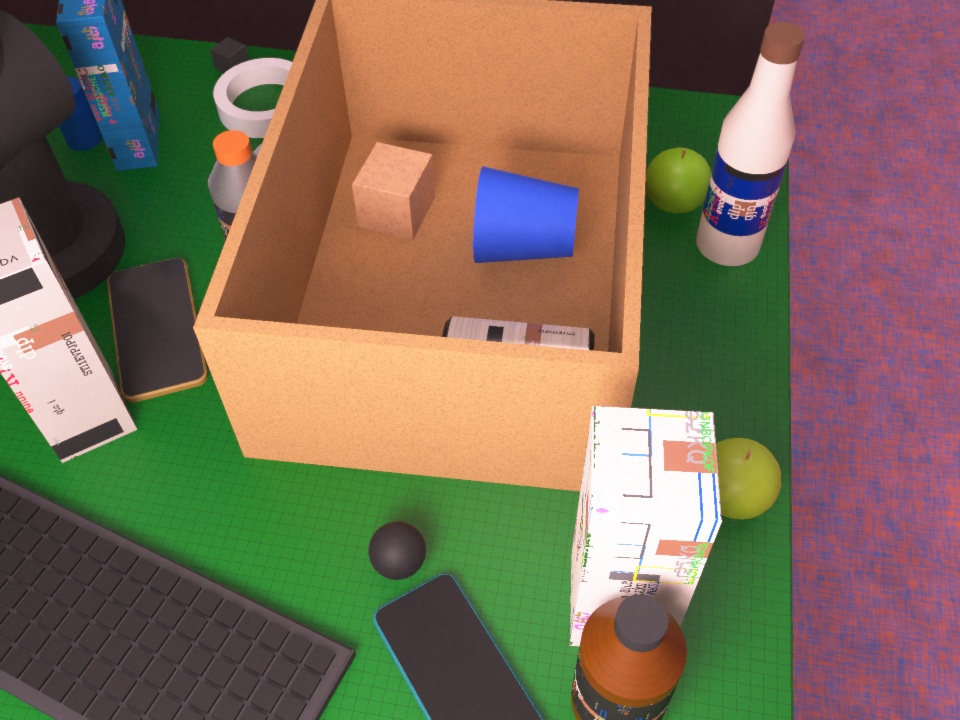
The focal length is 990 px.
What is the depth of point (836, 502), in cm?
148.0
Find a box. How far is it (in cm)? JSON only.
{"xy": [644, 509], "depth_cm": 55.1}
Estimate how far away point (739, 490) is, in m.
0.731
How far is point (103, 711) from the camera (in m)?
0.673
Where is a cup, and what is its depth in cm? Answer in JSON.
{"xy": [522, 218], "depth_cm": 86.5}
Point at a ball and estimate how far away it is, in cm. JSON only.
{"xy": [397, 550], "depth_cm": 71.5}
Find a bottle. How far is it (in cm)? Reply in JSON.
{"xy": [628, 661], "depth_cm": 58.2}
